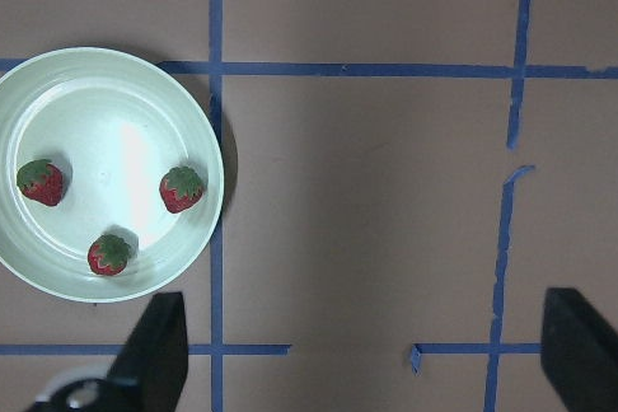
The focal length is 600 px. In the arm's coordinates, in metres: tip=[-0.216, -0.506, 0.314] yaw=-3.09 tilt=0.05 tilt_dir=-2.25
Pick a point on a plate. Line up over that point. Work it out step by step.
Plate: pixel (96, 101)
Going straight down, the gripper lands at: (330, 142)
Offset right in the picture ~ -0.181 m
Offset up in the picture ~ 0.036 m
Picture right, in the arm's axes = (cos(yaw), sin(yaw)) = (cos(-3.09), sin(-3.09)) = (-0.999, -0.052)
Picture up, in the arm's axes = (-sin(yaw), cos(yaw)) = (0.052, -0.999)
Move = offset right * picture right + offset up * picture up = -0.181 * (-0.999, -0.052) + 0.036 * (0.052, -0.999) = (0.183, -0.027) m
Target = tip + move = (-0.216, -0.506) + (0.183, -0.027) = (-0.033, -0.533) m
Distance to move = sqrt(0.183**2 + (-0.027)**2) = 0.185 m
Lined up before moving (within 0.02 m)? 0.185 >= 0.02, so no
